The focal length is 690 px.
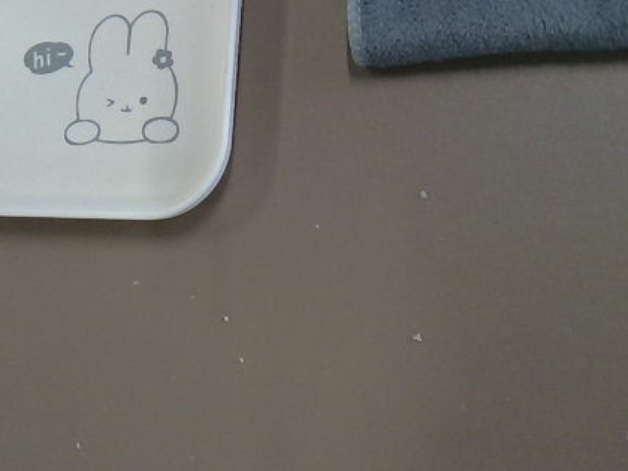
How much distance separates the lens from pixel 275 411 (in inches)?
11.11

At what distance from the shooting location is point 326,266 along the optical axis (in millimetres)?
283

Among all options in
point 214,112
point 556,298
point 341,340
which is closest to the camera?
point 556,298

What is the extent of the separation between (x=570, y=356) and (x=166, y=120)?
7.68 inches

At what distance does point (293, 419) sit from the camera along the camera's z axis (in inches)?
11.01

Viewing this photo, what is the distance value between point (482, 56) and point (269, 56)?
9.1 cm

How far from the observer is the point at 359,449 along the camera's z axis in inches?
10.67

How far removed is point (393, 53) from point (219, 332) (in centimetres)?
13.6

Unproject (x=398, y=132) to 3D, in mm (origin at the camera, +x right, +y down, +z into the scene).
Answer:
(34, -42, 281)

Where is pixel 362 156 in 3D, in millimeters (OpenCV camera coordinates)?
(20, -33, 284)

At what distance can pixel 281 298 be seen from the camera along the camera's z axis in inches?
11.30

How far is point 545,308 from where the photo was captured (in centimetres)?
25.7

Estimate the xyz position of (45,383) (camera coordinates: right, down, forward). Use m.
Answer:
(-0.123, 0.068, 0.315)

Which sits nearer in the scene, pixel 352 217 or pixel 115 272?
pixel 352 217

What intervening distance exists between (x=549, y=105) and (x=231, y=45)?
134mm

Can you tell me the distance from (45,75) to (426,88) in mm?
187

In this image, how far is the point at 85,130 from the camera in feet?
1.063

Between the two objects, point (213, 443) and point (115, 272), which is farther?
point (115, 272)

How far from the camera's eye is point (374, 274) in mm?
277

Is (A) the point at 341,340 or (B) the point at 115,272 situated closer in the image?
(A) the point at 341,340

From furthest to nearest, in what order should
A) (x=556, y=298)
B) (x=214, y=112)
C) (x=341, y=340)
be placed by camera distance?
1. (x=214, y=112)
2. (x=341, y=340)
3. (x=556, y=298)

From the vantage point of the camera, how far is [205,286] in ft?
0.976

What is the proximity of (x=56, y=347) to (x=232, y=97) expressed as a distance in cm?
14.0
